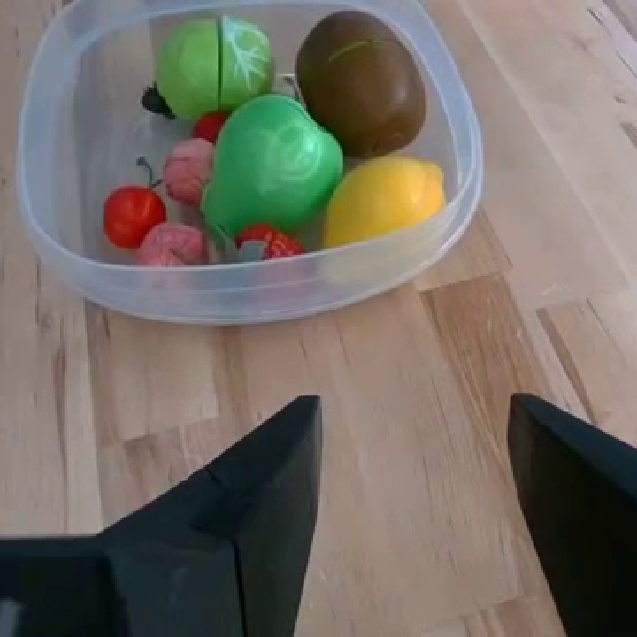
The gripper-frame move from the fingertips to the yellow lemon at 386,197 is 0.4 cm to the left, 2.5 cm up and 11.5 cm forward.
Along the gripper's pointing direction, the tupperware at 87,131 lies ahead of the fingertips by 19.1 cm.
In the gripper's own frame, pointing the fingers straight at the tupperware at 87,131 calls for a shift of 14.5 cm to the left and 4.5 cm up.
